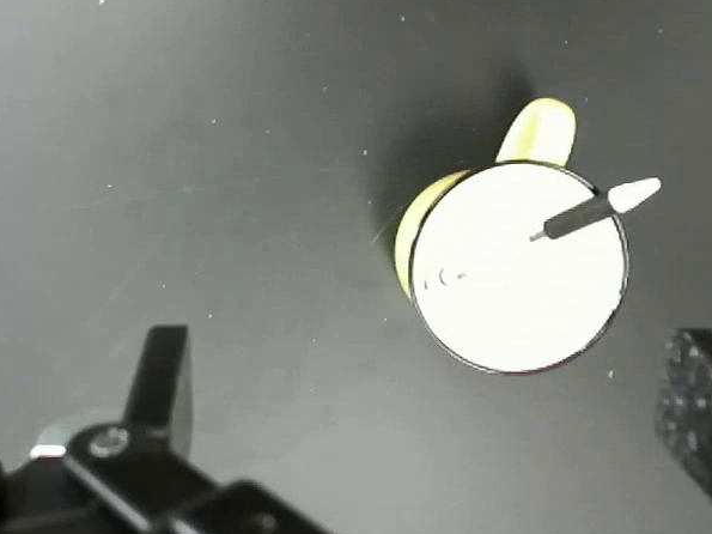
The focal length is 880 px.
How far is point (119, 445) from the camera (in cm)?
11.4
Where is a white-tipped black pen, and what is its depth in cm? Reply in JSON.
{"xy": [626, 195], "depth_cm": 36.3}
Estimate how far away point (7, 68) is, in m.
0.462
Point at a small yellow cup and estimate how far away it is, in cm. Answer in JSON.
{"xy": [541, 135], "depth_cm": 41.1}
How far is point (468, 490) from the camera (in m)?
0.483
